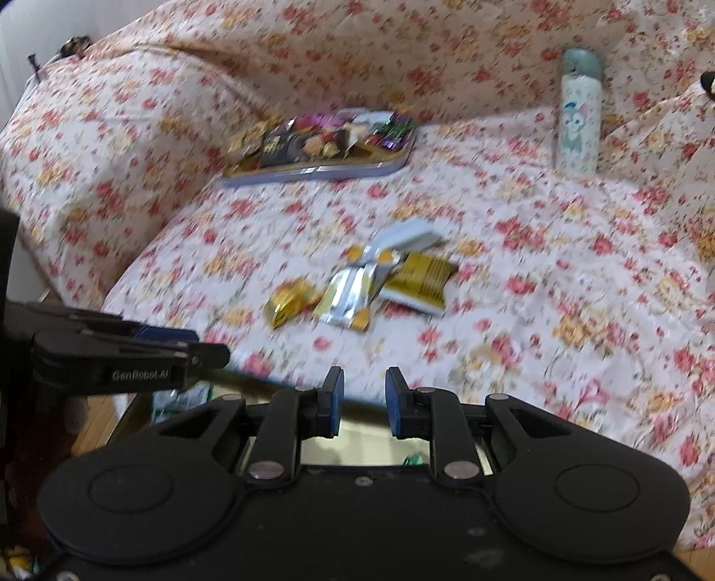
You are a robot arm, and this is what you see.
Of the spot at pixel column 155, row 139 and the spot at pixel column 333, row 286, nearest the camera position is the spot at pixel column 333, row 286.
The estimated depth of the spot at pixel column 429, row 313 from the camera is 27.1 centimeters.
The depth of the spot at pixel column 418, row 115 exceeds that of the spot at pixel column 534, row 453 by 48.0 centimeters.
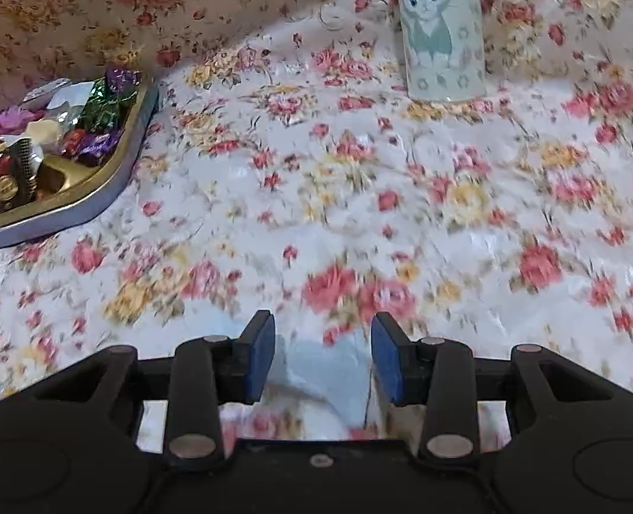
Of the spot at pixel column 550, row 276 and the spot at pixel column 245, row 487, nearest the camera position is the spot at pixel column 245, row 487.
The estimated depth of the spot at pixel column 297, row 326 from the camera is 21.7 centimeters.
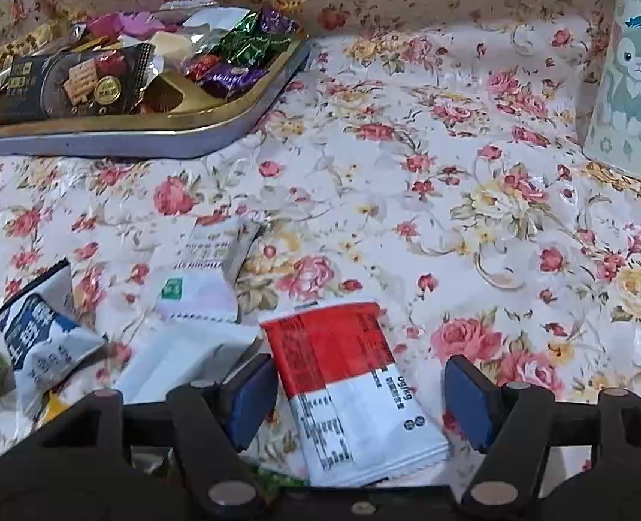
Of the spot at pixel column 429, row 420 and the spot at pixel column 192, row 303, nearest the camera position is the spot at pixel column 429, row 420.
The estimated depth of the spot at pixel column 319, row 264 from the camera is 20.7 centimeters.
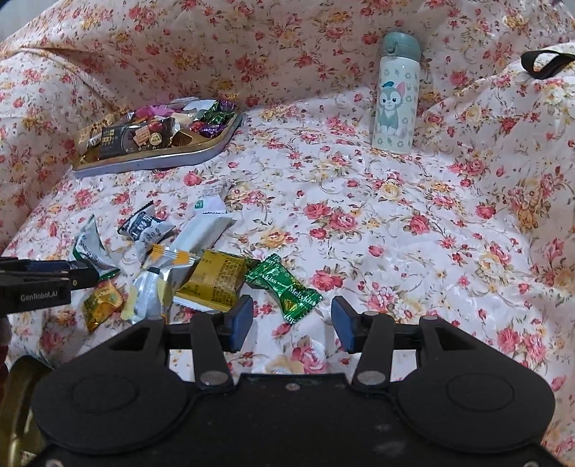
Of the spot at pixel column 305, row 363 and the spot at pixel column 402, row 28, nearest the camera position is the spot at pixel column 305, row 363.
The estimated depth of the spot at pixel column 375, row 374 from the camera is 5.7 centimeters.
